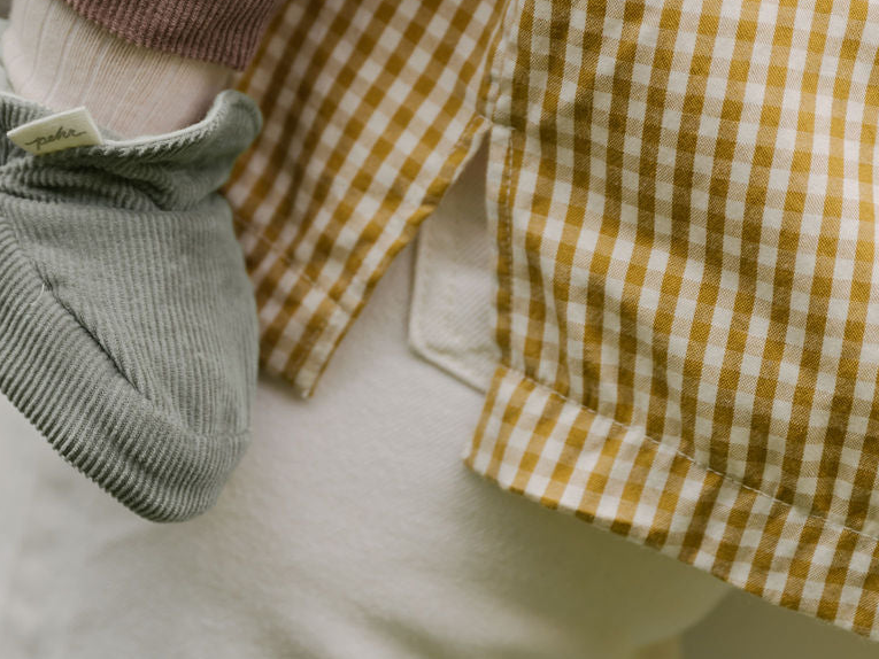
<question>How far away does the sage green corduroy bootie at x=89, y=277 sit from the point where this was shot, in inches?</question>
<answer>It's about 21.9 in away.</answer>
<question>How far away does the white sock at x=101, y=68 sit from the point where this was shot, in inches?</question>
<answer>It's about 22.5 in away.</answer>
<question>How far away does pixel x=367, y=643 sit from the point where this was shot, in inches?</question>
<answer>It's about 24.5 in away.</answer>
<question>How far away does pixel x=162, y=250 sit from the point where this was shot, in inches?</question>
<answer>It's about 22.5 in away.</answer>
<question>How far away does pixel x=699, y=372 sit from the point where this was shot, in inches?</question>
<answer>It's about 22.6 in away.</answer>
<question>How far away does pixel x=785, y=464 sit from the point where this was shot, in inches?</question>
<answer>It's about 22.5 in away.</answer>
